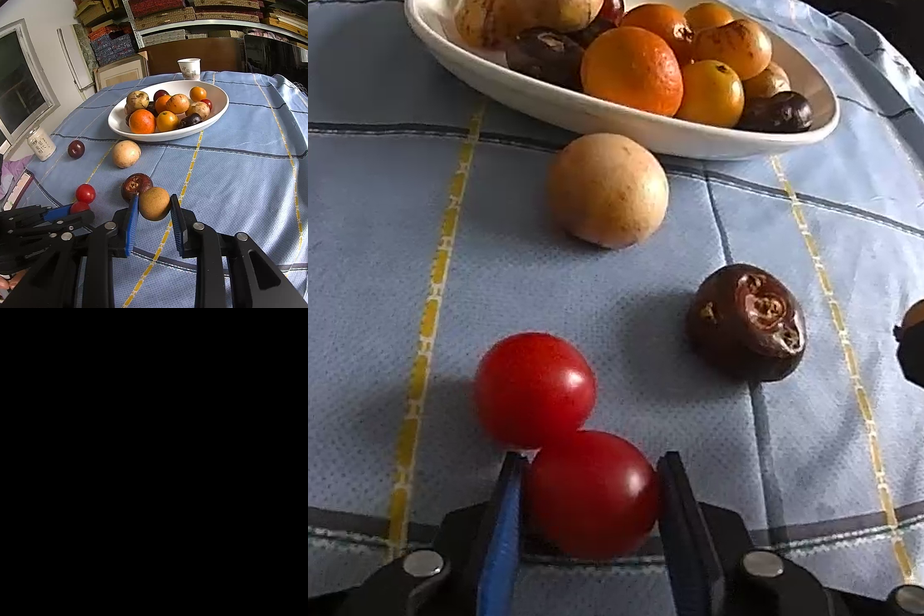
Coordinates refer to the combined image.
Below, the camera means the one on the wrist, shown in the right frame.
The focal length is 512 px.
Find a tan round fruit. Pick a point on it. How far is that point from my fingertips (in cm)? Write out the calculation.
Where the fingertips would meet: at (589, 476), depth ≈ 13.1 cm
Tan round fruit: at (608, 188), depth ≈ 16.6 cm
Ahead = object depth - fingertip depth = 16.6 - 13.1 = 3.5 cm
Right of the fingertips ≈ 0.6 cm
Down from the fingertips ≈ -8.6 cm
Distance = √(ahead² + right² + down²) = √(3.5² + 0.6² + (-8.6)²) = 9.3 cm
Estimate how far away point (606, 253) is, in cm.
18.5
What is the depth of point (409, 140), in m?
0.20
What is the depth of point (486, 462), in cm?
13.2
